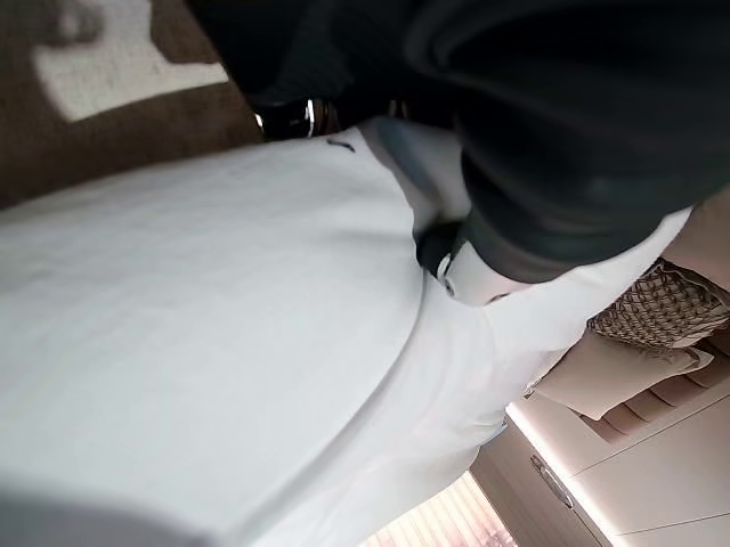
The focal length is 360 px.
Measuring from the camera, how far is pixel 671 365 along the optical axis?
1.087 m

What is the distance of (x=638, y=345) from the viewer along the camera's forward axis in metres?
1.175

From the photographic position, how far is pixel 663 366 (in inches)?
43.58

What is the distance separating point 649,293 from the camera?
107.7 centimetres

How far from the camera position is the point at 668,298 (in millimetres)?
1029

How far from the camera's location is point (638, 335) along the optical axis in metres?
1.152

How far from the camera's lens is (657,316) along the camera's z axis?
1072 millimetres

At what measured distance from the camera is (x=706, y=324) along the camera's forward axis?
3.255ft

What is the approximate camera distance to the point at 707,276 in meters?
0.931
